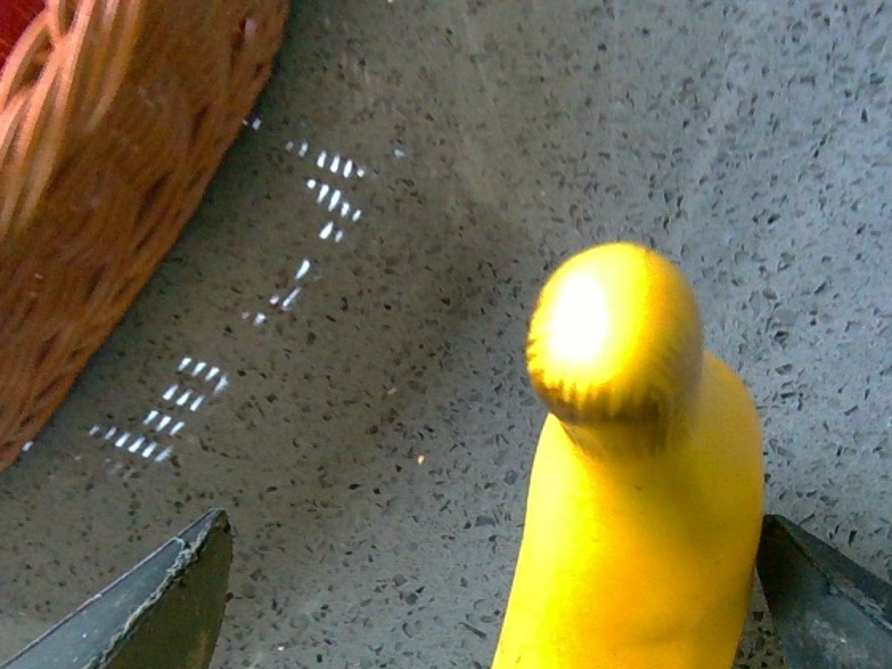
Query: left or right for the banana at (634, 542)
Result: Right!
